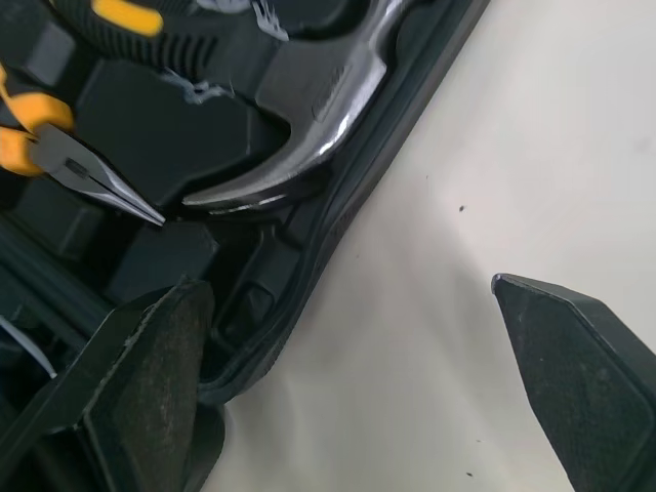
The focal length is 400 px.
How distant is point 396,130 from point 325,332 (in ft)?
0.21

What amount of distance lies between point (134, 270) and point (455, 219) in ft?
0.33

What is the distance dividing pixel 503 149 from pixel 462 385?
72mm

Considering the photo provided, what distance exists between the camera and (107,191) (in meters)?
0.12

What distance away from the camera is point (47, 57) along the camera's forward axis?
152mm

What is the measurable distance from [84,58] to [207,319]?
0.397ft

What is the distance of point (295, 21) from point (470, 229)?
0.08m

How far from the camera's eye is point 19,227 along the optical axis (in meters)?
0.14

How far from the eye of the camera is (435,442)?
0.12 meters

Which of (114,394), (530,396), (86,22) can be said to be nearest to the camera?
(114,394)

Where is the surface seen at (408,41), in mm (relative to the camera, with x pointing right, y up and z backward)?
(22, 56, -109)

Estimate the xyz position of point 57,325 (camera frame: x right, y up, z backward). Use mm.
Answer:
(-85, -25, -126)

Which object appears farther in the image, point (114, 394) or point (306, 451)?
point (306, 451)

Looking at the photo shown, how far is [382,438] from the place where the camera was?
0.12 m

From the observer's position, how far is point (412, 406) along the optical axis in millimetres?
120

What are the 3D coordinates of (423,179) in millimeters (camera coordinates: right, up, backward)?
(30, 21, -127)

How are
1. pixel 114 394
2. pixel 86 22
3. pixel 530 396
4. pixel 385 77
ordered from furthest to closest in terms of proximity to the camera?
pixel 86 22 > pixel 385 77 > pixel 530 396 > pixel 114 394

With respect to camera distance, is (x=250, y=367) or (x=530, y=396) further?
(x=250, y=367)

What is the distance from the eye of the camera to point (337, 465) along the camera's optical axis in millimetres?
124

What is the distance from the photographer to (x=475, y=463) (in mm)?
112

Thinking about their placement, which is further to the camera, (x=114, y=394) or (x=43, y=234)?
(x=43, y=234)

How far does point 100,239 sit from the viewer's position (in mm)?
130

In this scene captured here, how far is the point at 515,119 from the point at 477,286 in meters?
0.05
